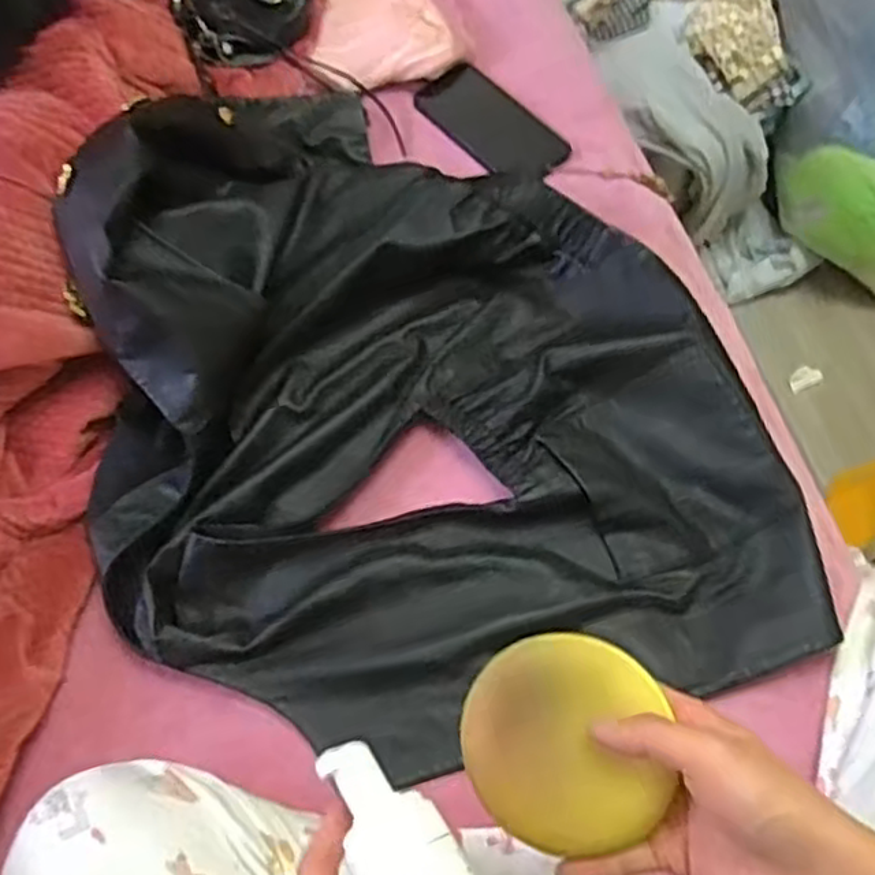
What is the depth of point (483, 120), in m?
0.87
